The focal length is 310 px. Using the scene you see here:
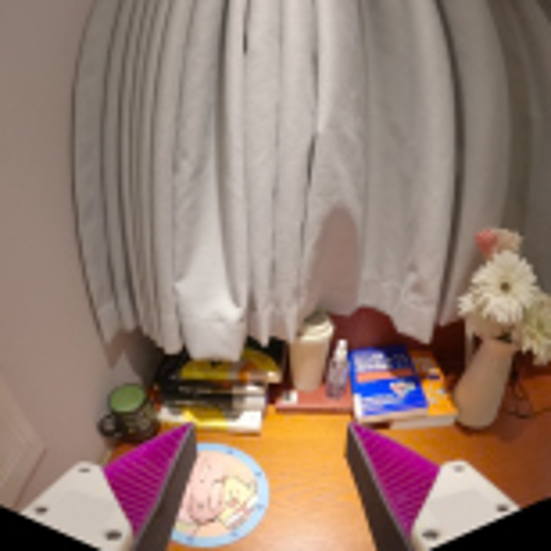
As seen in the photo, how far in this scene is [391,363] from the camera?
64.0 centimetres

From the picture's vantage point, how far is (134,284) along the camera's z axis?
19.94 inches

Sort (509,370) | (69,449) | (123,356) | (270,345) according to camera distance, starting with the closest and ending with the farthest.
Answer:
(69,449), (509,370), (123,356), (270,345)

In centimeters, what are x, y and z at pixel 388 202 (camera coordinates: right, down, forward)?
(21.4, -14.3, 56.1)

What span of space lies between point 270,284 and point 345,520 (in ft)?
1.30

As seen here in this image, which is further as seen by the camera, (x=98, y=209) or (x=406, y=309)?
(x=406, y=309)

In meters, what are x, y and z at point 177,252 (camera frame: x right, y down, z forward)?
(-0.144, -0.036, 0.444)

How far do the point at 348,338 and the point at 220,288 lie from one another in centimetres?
37.2

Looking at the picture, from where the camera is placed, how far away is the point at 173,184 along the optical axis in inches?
16.29

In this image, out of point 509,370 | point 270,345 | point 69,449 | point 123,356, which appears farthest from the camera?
point 270,345

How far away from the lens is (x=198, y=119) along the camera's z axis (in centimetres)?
39.6

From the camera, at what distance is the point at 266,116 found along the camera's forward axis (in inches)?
15.18

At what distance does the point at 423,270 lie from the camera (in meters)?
0.47

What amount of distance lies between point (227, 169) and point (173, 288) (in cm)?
19.0

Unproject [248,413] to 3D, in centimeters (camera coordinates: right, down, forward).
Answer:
(-5.1, 26.5, 56.3)

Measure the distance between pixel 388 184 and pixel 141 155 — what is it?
1.411ft

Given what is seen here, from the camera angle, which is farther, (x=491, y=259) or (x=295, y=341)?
(x=295, y=341)

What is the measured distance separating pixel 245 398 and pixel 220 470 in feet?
0.49

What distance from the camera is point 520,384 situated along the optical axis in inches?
22.79

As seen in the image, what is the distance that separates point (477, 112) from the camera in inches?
15.62

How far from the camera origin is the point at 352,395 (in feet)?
1.95

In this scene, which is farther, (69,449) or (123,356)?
(123,356)

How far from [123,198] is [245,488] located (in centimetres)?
52.3
